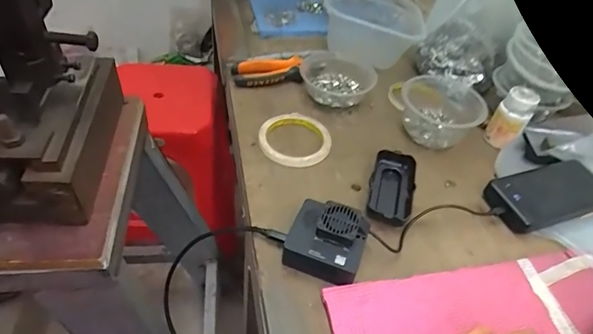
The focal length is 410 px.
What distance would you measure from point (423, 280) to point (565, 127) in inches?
14.32

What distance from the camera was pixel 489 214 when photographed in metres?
0.49

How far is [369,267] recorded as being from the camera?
1.426ft

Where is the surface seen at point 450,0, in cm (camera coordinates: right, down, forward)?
(24.2, -26.2, 64.2)

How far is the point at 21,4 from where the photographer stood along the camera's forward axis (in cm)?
39.3

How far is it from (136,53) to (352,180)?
1.39 metres

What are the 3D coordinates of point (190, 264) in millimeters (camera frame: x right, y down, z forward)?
(-260, 240, 1007)

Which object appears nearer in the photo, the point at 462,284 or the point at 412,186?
the point at 462,284

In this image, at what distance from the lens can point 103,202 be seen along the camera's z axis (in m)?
0.49

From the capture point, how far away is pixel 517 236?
0.48 m

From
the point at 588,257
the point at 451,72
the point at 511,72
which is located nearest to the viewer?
the point at 588,257

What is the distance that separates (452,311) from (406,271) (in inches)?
2.38

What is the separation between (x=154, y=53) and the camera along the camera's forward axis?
1.63 metres

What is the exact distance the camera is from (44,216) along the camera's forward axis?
46.7 centimetres

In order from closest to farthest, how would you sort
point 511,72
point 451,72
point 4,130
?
point 4,130 → point 511,72 → point 451,72

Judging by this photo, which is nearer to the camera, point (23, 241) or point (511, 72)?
point (23, 241)

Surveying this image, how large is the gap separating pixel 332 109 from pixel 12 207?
42.1cm

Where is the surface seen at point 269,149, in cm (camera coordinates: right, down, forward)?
(-3.5, -2.2, 52.8)

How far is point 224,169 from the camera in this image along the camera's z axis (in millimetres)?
1064

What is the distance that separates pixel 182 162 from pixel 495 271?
2.558 ft

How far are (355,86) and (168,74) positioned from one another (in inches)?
21.83

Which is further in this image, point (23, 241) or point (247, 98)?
point (247, 98)

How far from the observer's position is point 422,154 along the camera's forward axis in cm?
56.8
